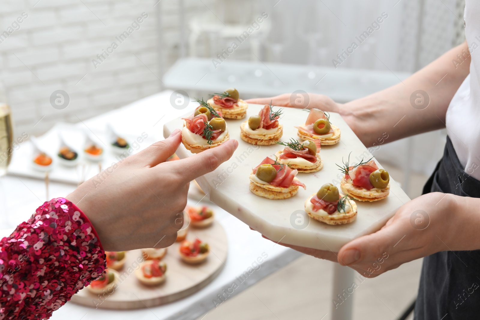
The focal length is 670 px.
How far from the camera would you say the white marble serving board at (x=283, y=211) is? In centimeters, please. approx. 72.0 cm
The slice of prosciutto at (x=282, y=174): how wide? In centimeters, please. approx. 2.5 cm
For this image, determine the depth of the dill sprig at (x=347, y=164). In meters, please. approx. 0.772 m
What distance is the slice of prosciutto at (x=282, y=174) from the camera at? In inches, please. approx. 29.1 in
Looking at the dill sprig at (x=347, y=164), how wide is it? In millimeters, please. approx. 18 mm
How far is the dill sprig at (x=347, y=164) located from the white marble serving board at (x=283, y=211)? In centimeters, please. approx. 10.6 cm
